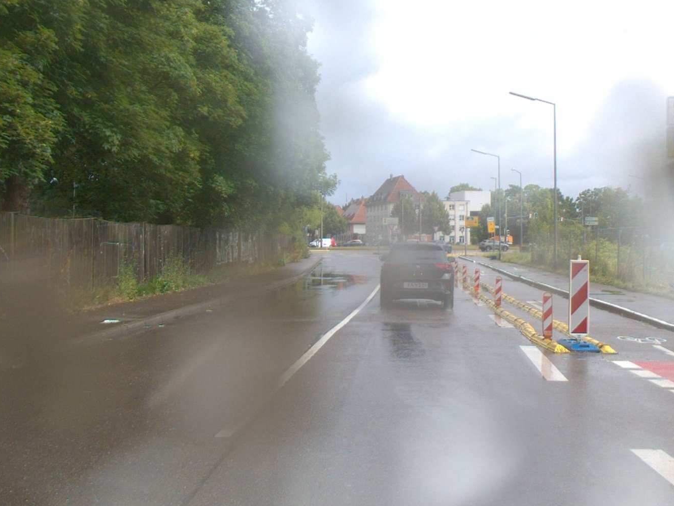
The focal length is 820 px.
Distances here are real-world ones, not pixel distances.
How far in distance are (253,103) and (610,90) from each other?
12.3 metres

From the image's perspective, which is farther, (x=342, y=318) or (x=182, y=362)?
(x=342, y=318)

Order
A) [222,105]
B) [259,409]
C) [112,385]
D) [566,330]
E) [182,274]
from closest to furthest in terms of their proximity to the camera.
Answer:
[259,409]
[112,385]
[566,330]
[222,105]
[182,274]

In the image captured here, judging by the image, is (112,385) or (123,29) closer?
(112,385)

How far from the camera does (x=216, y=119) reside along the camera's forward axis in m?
22.4

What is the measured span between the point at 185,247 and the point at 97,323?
1281cm

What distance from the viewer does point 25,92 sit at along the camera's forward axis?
12166 mm

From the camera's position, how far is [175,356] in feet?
38.0

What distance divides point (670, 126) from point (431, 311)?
7.53 metres

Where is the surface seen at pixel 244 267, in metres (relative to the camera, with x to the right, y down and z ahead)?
(-3.96, 0.61, 35.90)

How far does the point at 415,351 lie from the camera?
1850 cm

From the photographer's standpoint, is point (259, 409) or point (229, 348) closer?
point (259, 409)

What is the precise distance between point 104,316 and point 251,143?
11608 millimetres

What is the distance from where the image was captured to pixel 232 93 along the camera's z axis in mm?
22976

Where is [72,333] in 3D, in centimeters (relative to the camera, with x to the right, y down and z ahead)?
(-453, 131, 1453)

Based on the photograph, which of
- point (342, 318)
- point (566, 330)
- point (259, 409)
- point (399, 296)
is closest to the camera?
point (259, 409)

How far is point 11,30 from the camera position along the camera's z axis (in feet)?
41.0

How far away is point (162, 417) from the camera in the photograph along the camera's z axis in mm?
7498

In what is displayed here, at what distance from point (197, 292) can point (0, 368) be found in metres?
15.2

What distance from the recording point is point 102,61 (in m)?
15.5

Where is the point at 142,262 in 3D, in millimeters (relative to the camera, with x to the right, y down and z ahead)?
(-5675, 254, 24503)

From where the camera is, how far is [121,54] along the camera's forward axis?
51.5ft

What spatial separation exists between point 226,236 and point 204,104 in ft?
43.5
